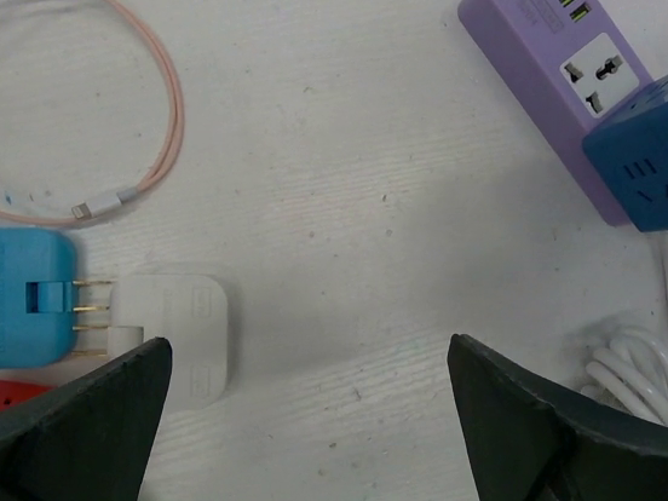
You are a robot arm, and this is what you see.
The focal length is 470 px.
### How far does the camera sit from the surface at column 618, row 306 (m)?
0.270

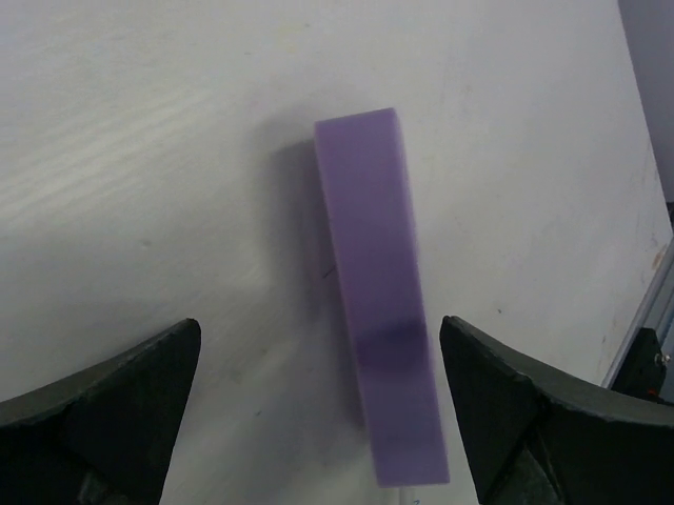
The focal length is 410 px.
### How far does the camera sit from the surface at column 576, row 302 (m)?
0.341

